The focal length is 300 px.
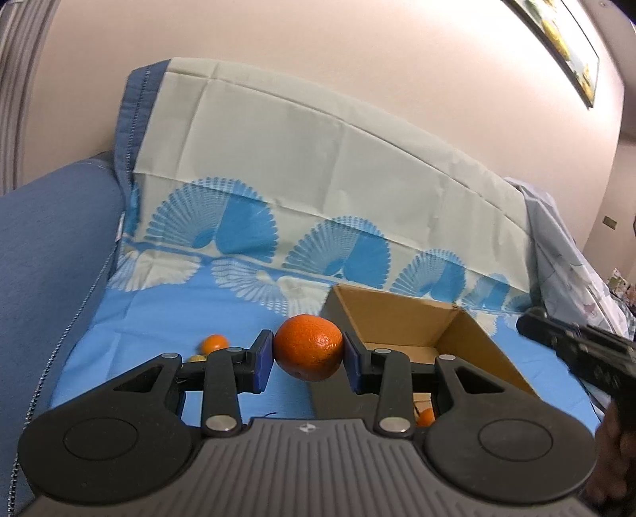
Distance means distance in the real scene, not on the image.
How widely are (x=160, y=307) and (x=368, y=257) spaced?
486mm

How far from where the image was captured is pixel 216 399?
7.0cm

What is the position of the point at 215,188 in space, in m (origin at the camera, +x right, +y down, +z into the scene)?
(-0.187, -0.154, 0.554)

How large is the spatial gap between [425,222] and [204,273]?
0.563 meters

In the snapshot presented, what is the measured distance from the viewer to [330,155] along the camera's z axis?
61.1 cm

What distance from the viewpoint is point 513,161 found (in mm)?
927

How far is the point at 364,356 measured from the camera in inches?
4.19

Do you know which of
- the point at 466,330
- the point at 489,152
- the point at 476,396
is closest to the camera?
the point at 476,396

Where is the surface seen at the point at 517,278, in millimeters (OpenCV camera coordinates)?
(801, 49, 936)

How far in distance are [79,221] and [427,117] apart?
91.6cm

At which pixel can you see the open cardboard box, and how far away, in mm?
(402, 313), 492 mm

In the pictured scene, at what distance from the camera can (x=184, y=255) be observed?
58.1cm

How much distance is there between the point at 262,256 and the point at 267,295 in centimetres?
10.1

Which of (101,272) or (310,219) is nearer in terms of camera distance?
(101,272)

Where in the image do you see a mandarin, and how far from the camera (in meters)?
(308, 347), 0.129 meters

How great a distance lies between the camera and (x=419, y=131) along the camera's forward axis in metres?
0.673

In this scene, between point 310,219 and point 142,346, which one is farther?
point 310,219

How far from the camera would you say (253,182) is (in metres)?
0.580

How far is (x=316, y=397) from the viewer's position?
0.383 metres

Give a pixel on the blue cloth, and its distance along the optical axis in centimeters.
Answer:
(158, 318), 41.5 centimeters

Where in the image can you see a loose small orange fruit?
(213, 344)
